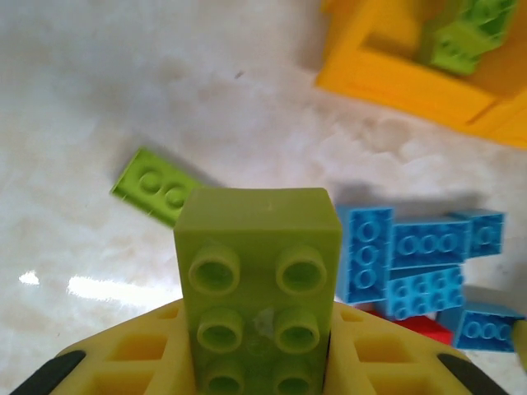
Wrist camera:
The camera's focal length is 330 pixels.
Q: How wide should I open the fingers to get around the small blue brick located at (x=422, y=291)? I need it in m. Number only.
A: 0.032
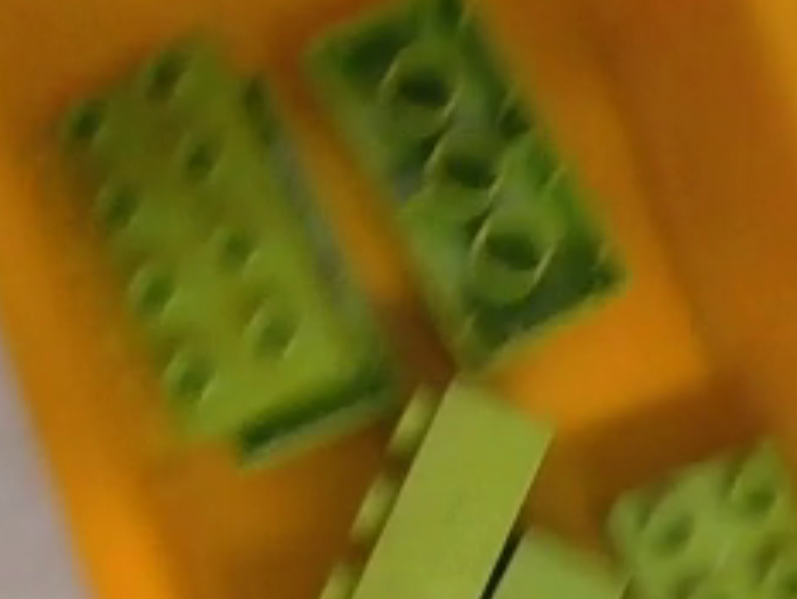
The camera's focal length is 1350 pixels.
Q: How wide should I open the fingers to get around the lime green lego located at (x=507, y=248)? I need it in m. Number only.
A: 0.029
